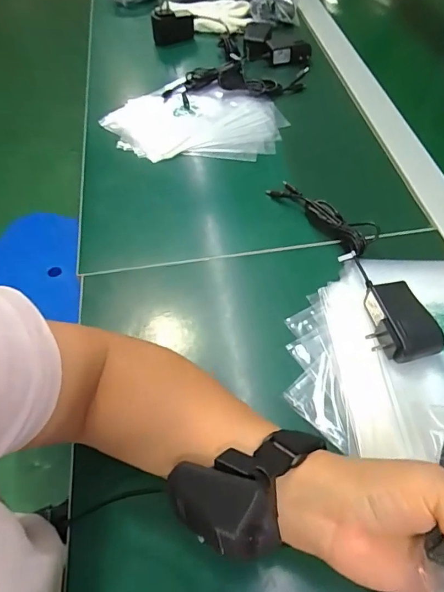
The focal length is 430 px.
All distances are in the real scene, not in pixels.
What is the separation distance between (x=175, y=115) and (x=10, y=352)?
485mm

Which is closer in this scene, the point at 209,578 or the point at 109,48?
the point at 209,578

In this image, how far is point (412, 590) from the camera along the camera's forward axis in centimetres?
22.7

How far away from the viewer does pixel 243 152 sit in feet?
1.889

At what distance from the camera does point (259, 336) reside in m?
0.411

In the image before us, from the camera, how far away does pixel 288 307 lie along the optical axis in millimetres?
425

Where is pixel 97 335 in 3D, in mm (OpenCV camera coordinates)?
(-88, 29, 320)

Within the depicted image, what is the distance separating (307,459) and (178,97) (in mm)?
584

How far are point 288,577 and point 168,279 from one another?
0.288 metres

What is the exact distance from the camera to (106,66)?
79.8cm

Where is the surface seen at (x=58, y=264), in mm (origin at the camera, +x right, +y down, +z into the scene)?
(-301, -59, 839)

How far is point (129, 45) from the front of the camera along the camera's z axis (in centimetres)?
79.1

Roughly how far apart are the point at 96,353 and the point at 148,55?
2.083 ft

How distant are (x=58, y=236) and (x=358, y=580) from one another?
0.781m

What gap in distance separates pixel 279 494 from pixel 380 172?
2.266 ft

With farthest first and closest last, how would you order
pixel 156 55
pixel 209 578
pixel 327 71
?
pixel 156 55 → pixel 327 71 → pixel 209 578

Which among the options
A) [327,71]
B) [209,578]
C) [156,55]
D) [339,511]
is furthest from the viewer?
[156,55]

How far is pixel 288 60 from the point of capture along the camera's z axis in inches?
27.99

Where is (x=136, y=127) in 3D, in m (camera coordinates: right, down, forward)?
(-0.115, -0.233, 0.613)

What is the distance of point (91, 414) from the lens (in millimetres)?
300

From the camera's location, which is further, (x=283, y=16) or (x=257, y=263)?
(x=283, y=16)

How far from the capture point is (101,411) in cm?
29.7

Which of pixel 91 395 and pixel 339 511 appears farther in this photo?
pixel 91 395
